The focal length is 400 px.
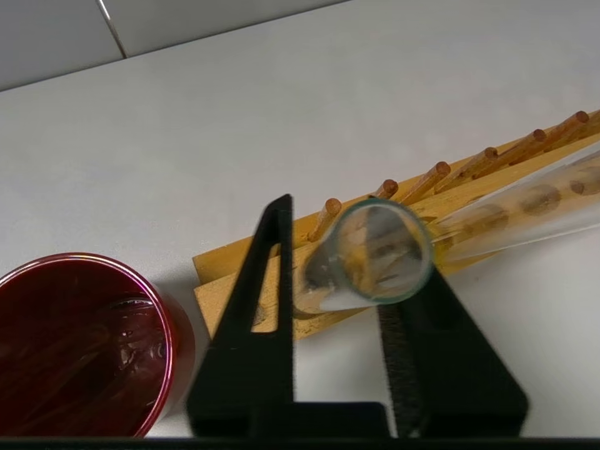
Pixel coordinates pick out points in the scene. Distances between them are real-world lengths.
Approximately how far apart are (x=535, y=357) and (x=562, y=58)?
24.0 centimetres

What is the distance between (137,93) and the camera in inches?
11.14

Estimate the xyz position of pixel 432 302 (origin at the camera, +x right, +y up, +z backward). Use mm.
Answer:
(29, -17, -88)

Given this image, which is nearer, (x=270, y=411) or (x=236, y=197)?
(x=270, y=411)

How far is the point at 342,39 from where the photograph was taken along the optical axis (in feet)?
1.02

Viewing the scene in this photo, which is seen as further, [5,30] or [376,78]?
[376,78]

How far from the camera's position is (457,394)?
0.07 meters

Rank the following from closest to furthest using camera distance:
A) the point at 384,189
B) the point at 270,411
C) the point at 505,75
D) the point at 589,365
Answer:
the point at 270,411 → the point at 384,189 → the point at 589,365 → the point at 505,75

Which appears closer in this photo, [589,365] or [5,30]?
[5,30]

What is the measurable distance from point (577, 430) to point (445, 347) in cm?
24.5

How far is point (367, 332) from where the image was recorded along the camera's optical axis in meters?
0.25

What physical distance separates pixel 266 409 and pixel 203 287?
0.10 m

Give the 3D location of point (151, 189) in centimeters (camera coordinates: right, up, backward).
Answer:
(-9.8, 2.3, -26.4)

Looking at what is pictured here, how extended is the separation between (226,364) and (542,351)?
0.26 metres

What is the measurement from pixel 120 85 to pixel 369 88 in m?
0.18

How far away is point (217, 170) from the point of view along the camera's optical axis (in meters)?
0.27

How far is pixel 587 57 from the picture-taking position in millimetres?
330

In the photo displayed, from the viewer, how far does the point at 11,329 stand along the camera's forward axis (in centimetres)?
16.2

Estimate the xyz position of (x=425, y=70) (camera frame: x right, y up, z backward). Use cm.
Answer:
(9.7, 11.9, -31.1)

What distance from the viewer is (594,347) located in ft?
0.86

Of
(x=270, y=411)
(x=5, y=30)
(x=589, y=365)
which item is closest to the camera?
(x=270, y=411)

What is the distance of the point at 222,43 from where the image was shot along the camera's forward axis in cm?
30.1

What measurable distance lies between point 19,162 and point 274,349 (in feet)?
0.87
